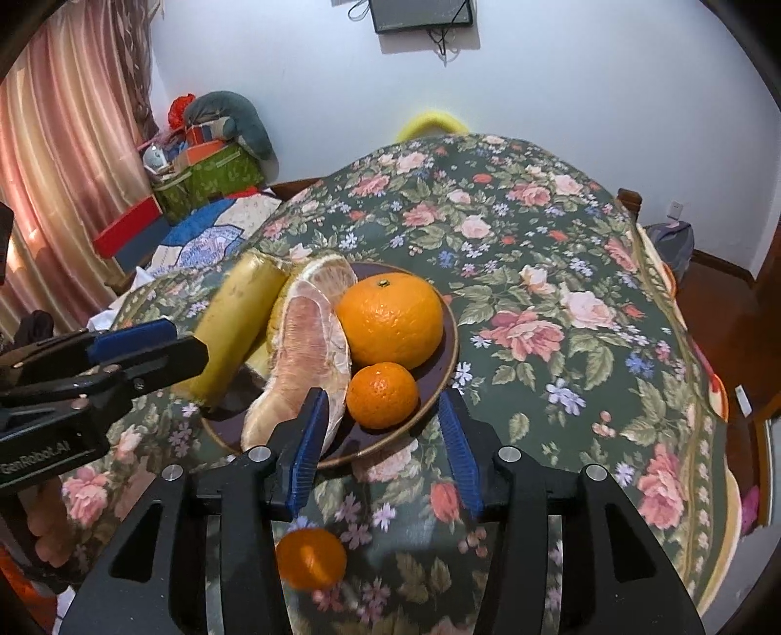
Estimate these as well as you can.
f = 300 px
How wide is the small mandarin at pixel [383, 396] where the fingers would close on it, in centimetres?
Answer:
3.7 centimetres
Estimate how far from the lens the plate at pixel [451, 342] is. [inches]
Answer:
7.3 inches
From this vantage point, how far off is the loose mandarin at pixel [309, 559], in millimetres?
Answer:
98 millimetres
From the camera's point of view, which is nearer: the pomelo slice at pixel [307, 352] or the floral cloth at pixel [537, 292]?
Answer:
the pomelo slice
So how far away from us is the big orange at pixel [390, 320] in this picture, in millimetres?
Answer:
163 millimetres
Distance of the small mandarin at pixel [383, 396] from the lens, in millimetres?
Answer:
144 millimetres
